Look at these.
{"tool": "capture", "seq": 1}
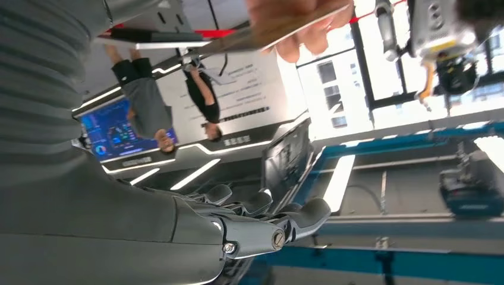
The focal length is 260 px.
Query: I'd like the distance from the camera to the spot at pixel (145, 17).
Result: Its depth is about 93.9 centimeters.
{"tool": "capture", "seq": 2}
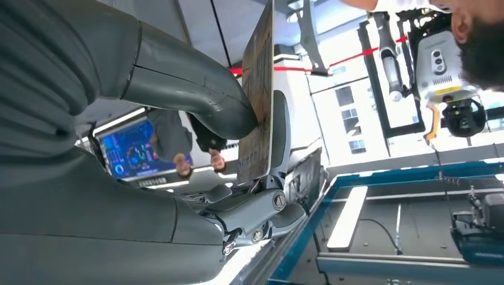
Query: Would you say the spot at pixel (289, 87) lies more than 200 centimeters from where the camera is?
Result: yes
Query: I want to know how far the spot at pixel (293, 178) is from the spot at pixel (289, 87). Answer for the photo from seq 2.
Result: Estimated: 250.4 centimeters.
